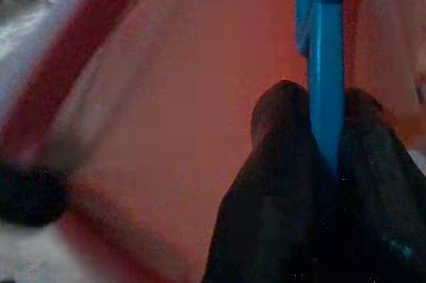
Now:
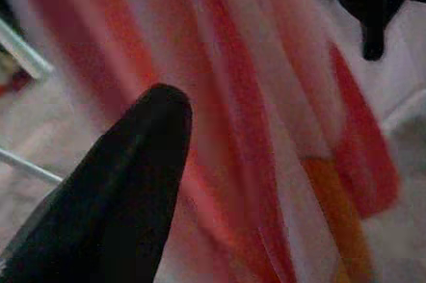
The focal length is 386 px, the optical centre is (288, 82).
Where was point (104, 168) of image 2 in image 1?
on the gripper
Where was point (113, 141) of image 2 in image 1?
on the gripper
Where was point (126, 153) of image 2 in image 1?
on the gripper
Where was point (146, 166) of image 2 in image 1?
on the gripper
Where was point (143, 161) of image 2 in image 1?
on the gripper
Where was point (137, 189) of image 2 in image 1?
on the gripper
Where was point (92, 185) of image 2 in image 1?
on the gripper
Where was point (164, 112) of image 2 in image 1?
on the gripper
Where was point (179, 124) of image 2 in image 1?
on the gripper
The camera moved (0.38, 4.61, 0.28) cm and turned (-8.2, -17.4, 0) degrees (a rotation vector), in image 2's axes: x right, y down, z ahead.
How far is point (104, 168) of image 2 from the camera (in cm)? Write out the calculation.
Same point in image 1: it moves with the camera, so can't triangulate
Depth by eye ≈ 6.3 cm
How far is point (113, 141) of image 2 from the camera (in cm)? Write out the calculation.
Same point in image 1: it moves with the camera, so can't triangulate
Depth by eye ≈ 7.0 cm
